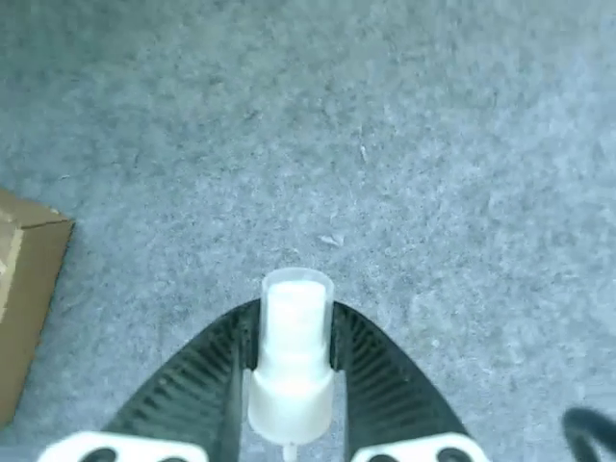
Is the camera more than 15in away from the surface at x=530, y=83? No
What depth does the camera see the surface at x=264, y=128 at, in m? About 0.234m
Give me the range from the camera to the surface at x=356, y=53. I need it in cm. About 21.9cm
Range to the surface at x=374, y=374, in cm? About 9.8cm
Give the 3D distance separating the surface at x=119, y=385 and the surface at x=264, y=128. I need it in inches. About 7.3in
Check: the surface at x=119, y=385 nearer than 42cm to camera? Yes
